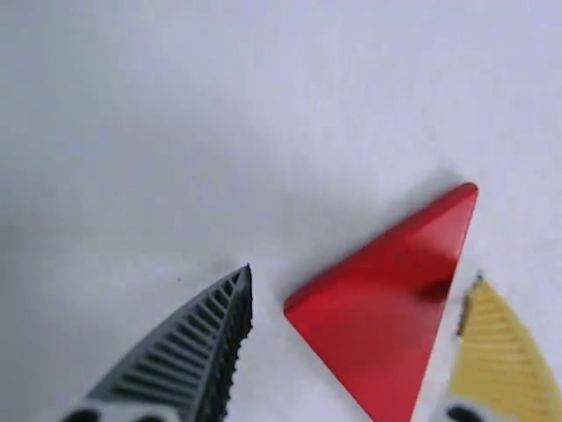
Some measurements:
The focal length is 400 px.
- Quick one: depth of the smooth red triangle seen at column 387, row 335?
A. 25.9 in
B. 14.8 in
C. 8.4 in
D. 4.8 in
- D. 4.8 in
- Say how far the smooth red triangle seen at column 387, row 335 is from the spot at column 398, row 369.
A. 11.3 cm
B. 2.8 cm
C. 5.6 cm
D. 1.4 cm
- D. 1.4 cm
